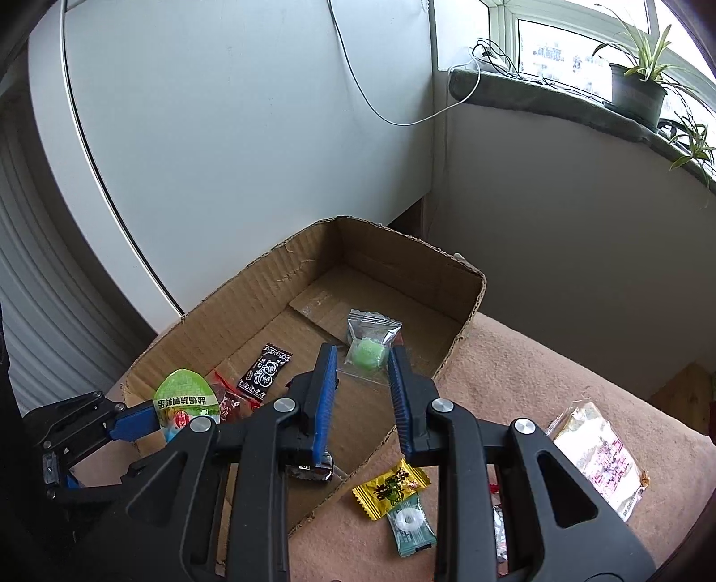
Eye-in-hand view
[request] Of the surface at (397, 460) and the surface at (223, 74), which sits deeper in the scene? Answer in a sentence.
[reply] The surface at (223, 74) is more distant.
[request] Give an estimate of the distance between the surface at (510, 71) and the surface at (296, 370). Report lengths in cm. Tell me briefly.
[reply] About 97.1 cm.
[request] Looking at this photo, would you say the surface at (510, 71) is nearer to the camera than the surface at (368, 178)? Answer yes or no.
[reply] No.
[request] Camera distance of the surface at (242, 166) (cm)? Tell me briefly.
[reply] Close to 27.9 cm.
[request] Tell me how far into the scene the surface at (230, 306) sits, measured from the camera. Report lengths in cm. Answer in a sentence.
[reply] The depth is 22.2 cm.
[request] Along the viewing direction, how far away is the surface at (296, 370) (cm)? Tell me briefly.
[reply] Approximately 21.8 cm.
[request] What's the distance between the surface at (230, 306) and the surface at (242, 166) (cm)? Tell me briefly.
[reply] About 16.7 cm.
